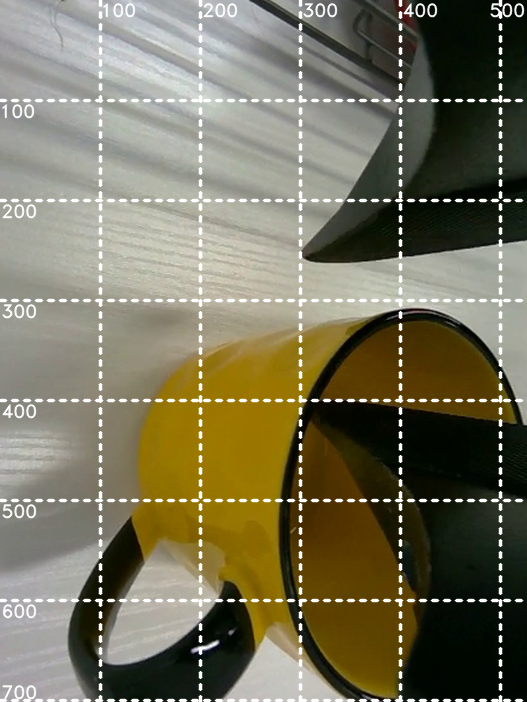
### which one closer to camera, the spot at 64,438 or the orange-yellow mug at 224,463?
orange-yellow mug at 224,463

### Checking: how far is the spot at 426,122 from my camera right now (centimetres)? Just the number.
6.0

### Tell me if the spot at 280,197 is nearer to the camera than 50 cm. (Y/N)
Y

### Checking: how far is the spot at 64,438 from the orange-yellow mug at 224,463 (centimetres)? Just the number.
6.4

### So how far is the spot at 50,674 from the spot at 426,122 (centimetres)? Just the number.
16.9

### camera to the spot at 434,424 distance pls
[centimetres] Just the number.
11.4

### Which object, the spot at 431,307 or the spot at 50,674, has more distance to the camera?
spot at 431,307

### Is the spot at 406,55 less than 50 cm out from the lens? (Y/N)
Y

